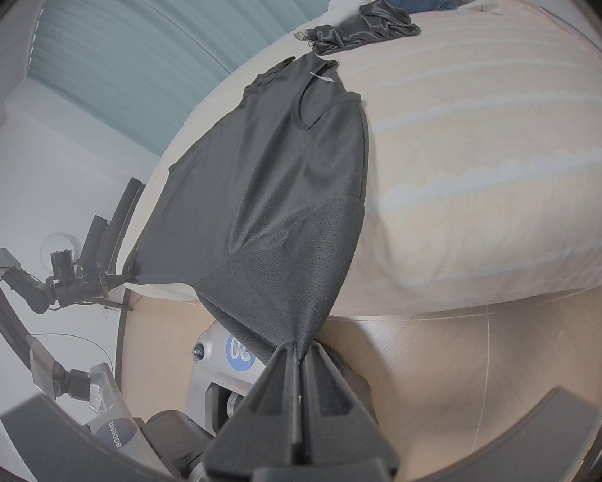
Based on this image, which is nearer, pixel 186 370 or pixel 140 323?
pixel 186 370

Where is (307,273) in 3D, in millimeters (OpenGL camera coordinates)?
(4, -20, -114)

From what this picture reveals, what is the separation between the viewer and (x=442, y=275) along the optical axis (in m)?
0.12

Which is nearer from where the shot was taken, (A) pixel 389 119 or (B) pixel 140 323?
(A) pixel 389 119

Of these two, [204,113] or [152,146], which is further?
[152,146]

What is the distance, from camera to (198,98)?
1423 mm

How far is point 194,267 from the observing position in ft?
0.75

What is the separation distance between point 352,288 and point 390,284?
0.03 metres

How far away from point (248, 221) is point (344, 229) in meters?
0.11

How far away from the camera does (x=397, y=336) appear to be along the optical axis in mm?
424

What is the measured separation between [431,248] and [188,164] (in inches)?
21.03

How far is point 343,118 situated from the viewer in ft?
0.54

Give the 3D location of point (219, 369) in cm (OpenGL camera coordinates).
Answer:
(-18.6, -29.4, -35.1)

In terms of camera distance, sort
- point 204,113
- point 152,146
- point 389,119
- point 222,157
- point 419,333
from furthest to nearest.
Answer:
point 152,146, point 204,113, point 419,333, point 222,157, point 389,119

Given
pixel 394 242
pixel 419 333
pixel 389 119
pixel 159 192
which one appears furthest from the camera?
pixel 159 192

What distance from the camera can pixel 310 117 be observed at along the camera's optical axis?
204 mm

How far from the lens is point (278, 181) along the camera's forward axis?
18.6cm

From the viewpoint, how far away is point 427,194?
0.11 m

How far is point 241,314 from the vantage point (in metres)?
0.13

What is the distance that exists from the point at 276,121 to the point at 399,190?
211mm

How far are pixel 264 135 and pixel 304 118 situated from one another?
0.214 feet

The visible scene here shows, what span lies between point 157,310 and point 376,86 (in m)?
1.82

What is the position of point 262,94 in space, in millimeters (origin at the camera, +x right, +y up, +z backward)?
(-80, 313, -332)
